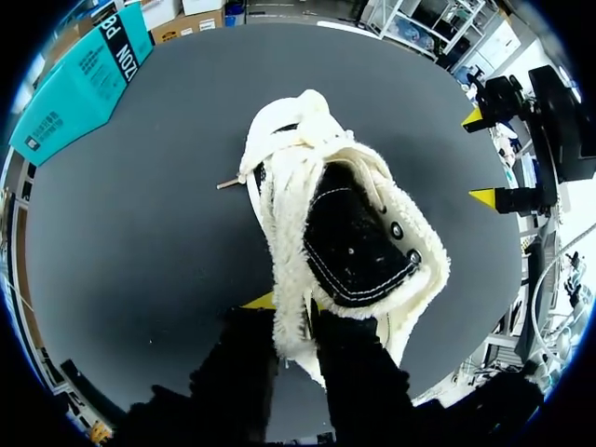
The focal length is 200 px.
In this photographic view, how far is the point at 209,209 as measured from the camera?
161 mm

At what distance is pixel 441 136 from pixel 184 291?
400 mm

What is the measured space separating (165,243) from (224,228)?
0.199ft

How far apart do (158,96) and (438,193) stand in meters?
0.400

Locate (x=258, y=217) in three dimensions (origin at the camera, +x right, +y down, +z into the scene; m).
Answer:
(-0.035, -0.001, 0.163)

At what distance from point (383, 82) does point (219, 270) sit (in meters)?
0.350

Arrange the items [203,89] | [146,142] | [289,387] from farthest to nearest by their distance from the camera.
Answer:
[203,89] > [146,142] > [289,387]

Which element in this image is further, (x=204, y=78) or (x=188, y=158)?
(x=204, y=78)

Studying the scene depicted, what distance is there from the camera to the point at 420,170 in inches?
8.24

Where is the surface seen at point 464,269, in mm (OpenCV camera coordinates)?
(223, 69, 191)

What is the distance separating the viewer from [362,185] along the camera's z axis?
0.311 feet

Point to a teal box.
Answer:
[75,79]

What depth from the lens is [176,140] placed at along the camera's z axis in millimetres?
170

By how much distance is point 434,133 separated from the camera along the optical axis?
0.236 m

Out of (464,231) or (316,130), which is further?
(464,231)

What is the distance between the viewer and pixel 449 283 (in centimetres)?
18.2

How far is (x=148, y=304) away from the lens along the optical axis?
0.430ft

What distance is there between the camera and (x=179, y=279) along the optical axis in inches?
5.62
